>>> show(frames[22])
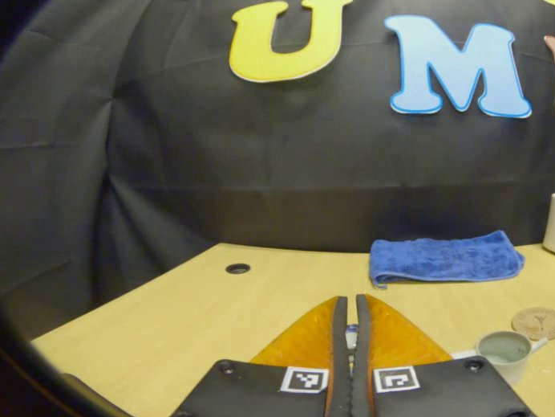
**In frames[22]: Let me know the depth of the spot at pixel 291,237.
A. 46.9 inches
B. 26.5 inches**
B.

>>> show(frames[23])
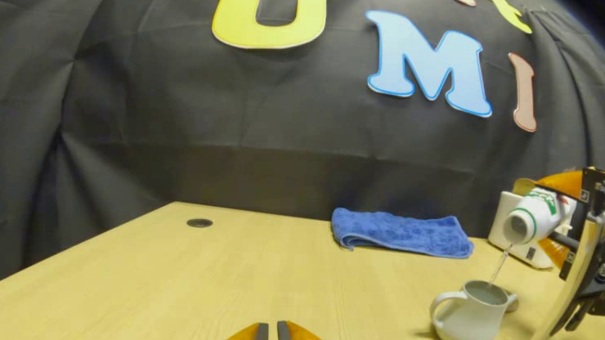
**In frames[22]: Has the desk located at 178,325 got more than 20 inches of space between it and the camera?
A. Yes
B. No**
B.

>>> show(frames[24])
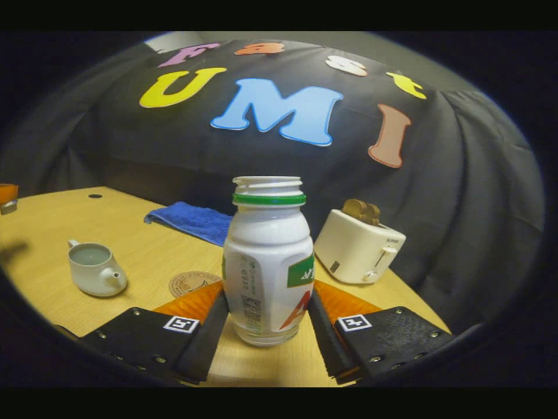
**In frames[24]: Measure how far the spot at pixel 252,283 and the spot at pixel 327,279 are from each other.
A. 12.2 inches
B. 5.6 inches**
A.

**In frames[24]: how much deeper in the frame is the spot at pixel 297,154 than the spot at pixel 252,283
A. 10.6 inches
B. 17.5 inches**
B.

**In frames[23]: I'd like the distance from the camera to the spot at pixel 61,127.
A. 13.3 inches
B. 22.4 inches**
B.

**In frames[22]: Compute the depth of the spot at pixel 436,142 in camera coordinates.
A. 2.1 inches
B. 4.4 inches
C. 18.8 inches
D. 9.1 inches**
C.

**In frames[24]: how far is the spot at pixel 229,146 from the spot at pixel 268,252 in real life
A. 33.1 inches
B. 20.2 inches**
B.

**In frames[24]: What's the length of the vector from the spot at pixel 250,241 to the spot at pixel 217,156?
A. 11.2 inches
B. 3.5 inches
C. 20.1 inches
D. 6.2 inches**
C.

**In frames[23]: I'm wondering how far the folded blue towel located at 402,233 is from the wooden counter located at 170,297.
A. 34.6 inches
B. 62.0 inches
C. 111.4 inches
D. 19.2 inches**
D.

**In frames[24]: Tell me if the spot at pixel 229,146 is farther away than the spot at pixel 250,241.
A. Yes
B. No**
A.

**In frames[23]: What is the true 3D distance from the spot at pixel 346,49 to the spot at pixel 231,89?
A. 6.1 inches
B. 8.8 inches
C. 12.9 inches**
C.

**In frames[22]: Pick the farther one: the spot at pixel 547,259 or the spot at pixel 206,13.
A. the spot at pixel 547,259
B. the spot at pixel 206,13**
B.

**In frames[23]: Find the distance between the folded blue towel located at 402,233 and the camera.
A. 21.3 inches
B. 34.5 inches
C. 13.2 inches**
A.

